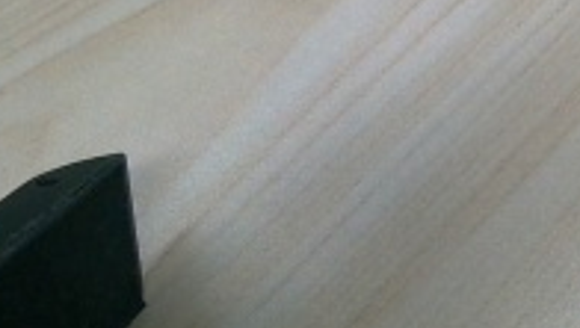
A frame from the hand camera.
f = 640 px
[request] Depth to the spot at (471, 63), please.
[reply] Around 11.2 centimeters
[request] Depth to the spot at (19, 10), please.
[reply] Around 13.0 centimeters
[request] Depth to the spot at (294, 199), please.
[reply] Around 10.6 centimeters
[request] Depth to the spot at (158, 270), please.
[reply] Around 10.5 centimeters
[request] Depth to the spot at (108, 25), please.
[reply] Around 12.6 centimeters
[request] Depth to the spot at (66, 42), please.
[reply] Around 12.5 centimeters
